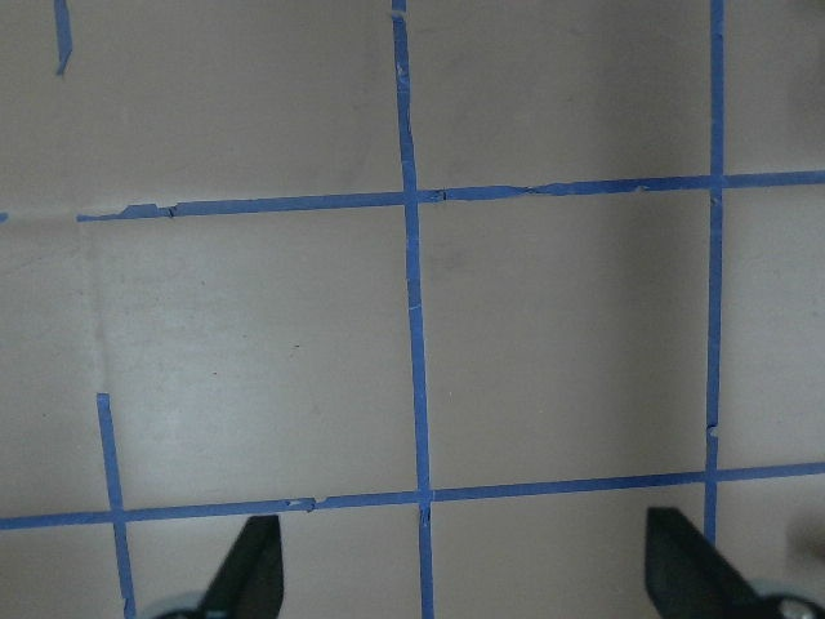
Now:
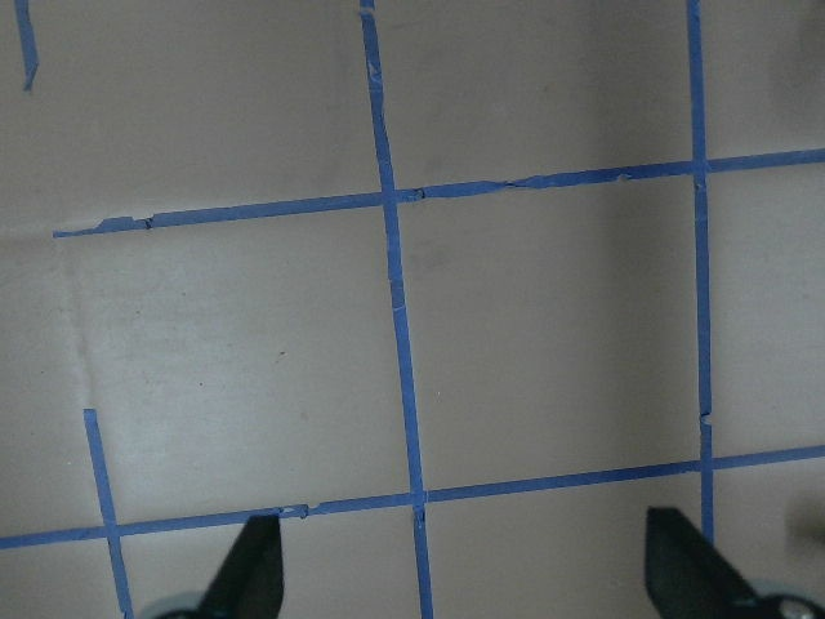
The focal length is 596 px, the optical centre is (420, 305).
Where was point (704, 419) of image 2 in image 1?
[710, 431]
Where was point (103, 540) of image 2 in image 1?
[109, 525]
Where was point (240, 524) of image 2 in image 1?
[244, 518]
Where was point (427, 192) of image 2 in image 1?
[448, 194]
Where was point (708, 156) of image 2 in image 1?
[725, 172]
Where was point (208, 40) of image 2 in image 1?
[240, 34]
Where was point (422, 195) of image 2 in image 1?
[443, 196]
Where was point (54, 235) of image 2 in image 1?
[78, 218]
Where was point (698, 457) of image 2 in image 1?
[702, 468]
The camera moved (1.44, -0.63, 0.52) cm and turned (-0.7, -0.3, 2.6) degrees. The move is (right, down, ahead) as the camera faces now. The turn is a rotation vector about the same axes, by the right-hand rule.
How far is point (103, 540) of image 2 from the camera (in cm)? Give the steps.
In image 1: (109, 525)
Lens distortion: small
Corrected for the turn = (109, 525) rotated by (0.7, 0.3, -2.6) degrees = (124, 530)
Disparity in x = 124 - 103 = 21 px
Pixels from centre = 124 - 420 = -296 px
Depth = (focal length * move right - pixels from centre * move ahead) / disparity = (596 * 1.44 - (-296) * 0.52) / 21 = (858.24 - (-153.92)) / 21 = 1012.16 / 21 = 48.2 cm
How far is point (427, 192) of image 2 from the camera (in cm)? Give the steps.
In image 1: (448, 194)
Lens distortion: small
Corrected for the turn = (448, 194) rotated by (0.7, 0.3, -2.6) degrees = (446, 185)
Disparity in x = 446 - 427 = 19 px
Pixels from centre = 446 - 420 = 26 px
Depth = (focal length * move right - pixels from centre * move ahead) / disparity = (596 * 1.44 - 26 * 0.52) / 19 = (858.24 - 13.52) / 19 = 844.72 / 19 = 44.5 cm
